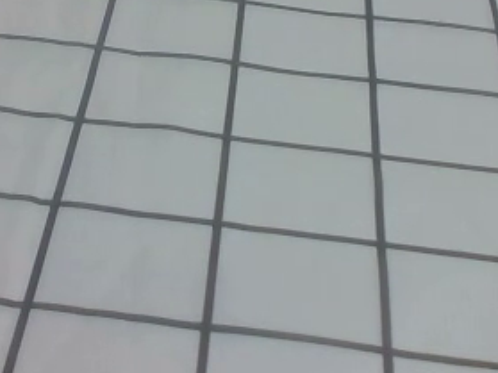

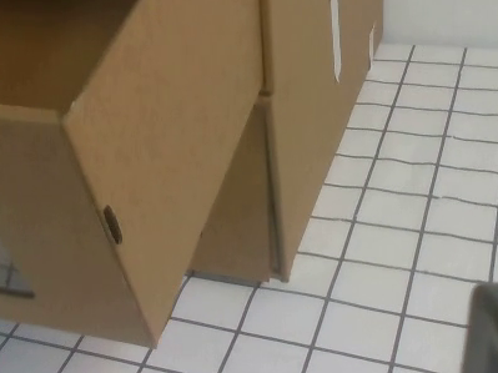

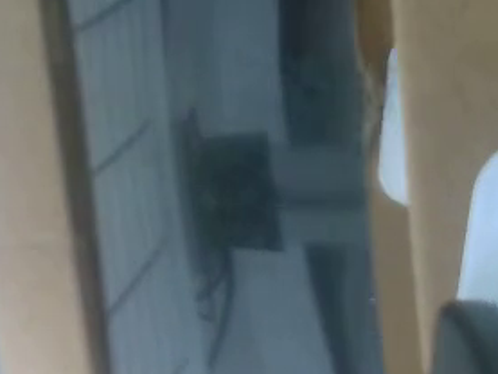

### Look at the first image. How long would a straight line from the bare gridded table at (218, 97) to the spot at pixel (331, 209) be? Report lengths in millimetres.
My estimate is 60 mm.

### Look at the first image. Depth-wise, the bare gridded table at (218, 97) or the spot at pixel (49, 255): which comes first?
Looks like the spot at pixel (49, 255).

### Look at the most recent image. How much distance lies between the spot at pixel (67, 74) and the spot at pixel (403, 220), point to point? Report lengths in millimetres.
Roughly 89 mm in a straight line.

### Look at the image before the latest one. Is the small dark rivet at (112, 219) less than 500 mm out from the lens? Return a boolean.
true

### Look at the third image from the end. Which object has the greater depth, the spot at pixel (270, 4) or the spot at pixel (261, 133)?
The more distant is the spot at pixel (270, 4).

